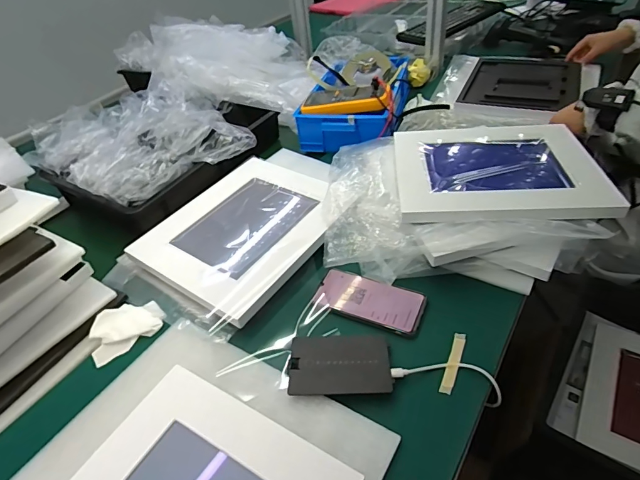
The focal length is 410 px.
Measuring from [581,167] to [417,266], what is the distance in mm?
298

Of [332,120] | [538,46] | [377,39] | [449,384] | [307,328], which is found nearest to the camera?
[449,384]

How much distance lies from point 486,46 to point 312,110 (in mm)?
728

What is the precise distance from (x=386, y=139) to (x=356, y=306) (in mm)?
351

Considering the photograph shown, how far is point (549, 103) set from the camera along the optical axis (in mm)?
858

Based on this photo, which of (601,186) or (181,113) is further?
(181,113)

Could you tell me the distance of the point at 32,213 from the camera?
483mm

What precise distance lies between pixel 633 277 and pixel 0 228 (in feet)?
3.72

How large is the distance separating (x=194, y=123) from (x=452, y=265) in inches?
22.01

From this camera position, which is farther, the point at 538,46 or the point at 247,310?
the point at 538,46

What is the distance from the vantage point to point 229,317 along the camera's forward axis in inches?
20.82

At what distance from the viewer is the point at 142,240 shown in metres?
0.65

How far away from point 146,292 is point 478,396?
0.47 m

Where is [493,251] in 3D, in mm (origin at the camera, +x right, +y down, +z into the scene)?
(240, 16, 565)

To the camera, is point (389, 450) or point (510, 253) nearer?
point (389, 450)

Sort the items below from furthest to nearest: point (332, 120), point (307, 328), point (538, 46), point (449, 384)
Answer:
point (538, 46), point (332, 120), point (307, 328), point (449, 384)

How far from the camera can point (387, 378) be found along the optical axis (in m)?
0.46

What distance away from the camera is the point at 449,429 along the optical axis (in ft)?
1.40

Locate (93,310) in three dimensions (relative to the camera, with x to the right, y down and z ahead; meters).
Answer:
(-0.314, 0.097, 0.568)

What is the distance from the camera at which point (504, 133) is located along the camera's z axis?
0.74 m

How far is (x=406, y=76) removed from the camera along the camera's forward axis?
1.01 metres

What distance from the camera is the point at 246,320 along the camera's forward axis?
53.6 centimetres

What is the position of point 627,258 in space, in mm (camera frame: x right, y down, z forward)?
(654, 40, 868)
